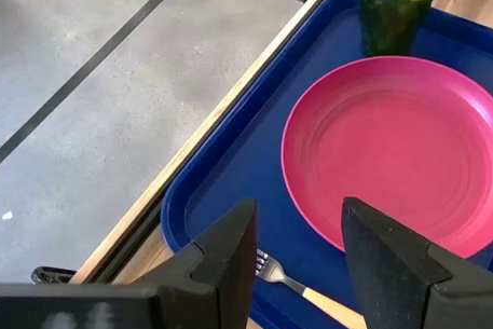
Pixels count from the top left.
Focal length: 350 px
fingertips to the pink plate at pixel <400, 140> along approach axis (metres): 0.30
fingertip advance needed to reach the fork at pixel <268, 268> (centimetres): 22
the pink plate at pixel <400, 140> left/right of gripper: right
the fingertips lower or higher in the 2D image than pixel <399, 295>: higher
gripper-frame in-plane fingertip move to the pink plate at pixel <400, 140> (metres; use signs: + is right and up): [0.14, -0.07]
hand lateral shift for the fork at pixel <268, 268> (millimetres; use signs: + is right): -16
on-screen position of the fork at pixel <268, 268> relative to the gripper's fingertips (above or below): below
